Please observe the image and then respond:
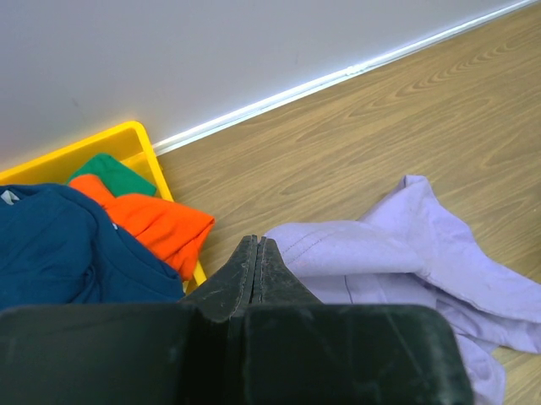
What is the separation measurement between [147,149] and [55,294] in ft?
0.712

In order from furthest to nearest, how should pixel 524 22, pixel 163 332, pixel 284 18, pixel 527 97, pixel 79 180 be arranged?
1. pixel 524 22
2. pixel 527 97
3. pixel 284 18
4. pixel 79 180
5. pixel 163 332

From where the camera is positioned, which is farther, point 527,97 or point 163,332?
point 527,97

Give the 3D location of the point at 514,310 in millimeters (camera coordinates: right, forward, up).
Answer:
(290, 393, -125)

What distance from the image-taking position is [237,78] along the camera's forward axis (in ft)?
1.571

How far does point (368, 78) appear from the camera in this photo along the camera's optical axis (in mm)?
562

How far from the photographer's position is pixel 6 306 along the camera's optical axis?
291 millimetres

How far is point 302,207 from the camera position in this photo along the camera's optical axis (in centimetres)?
48.3

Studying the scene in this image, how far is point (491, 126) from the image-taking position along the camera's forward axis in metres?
0.531

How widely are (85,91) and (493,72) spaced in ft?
2.093

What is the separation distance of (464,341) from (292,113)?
1.318 feet

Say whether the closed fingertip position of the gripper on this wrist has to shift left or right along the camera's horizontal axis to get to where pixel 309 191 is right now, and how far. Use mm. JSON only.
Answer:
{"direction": "right", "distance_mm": 60}

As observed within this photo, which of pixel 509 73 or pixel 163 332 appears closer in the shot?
pixel 163 332

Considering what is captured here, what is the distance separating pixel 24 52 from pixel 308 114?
0.370 m

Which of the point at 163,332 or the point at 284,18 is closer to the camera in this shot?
the point at 163,332

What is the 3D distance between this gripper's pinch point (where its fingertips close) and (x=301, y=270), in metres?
0.130

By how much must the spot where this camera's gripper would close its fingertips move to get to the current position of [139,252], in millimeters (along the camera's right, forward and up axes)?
(-138, 204, -33)

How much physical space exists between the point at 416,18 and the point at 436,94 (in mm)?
128

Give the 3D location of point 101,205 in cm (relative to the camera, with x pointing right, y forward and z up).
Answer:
(-19.1, 36.5, 0.2)

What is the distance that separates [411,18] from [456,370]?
2.073 ft

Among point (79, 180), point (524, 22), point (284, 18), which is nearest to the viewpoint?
point (79, 180)

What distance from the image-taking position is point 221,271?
0.100 m

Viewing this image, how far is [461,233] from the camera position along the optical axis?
43.6cm

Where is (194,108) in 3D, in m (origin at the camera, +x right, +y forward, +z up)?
(-0.117, 0.494, 0.148)

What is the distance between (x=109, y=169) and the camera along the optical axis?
0.406m

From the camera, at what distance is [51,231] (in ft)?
1.002

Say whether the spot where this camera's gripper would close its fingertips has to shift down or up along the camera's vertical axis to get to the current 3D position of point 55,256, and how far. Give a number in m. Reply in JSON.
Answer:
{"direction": "down", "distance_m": 0.030}
